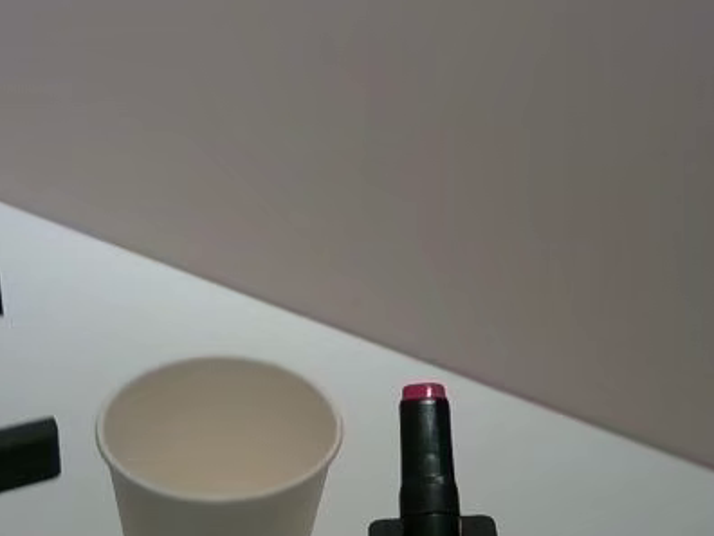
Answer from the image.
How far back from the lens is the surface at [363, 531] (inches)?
About 14.6 in from the camera.

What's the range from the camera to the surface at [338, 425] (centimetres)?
The depth is 26.8 cm.

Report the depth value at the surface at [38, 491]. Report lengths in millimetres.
About 367 mm from the camera.

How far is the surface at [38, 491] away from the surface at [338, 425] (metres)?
Roughly 0.193 m in a straight line.

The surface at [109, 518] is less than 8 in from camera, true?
no

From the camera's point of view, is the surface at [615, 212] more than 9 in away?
yes

